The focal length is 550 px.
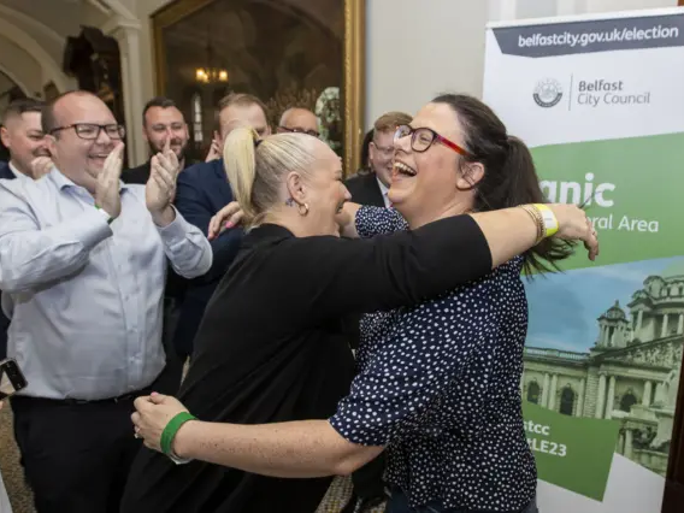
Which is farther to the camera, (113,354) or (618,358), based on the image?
(618,358)

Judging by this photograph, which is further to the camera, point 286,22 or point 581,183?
point 286,22

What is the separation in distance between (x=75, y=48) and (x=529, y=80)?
6012 millimetres

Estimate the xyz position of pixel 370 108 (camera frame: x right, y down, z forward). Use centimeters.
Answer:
(17, -91, 337)

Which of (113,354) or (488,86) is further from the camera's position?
(488,86)

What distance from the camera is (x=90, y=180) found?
5.71ft

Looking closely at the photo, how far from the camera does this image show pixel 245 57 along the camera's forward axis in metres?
4.34

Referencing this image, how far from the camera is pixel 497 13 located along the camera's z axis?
8.27 ft

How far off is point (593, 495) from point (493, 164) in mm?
1728

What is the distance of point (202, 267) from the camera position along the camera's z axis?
1825 millimetres

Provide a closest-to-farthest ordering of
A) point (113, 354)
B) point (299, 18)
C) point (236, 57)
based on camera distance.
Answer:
point (113, 354) → point (299, 18) → point (236, 57)

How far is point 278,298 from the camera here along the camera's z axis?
100cm

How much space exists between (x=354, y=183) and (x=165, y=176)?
138cm

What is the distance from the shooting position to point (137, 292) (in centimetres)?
170

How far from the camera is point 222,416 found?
1.07 m

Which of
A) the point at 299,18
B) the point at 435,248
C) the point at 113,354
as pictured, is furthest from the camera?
the point at 299,18

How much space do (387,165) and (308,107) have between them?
1.21m

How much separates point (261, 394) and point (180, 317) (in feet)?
3.86

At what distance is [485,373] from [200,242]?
112 centimetres

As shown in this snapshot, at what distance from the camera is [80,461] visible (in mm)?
1613

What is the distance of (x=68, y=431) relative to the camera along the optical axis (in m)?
1.61

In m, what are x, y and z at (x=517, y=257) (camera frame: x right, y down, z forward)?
(0.34, 0.00, 1.06)

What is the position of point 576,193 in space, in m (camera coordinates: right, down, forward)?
(0.90, -0.24, 2.11)
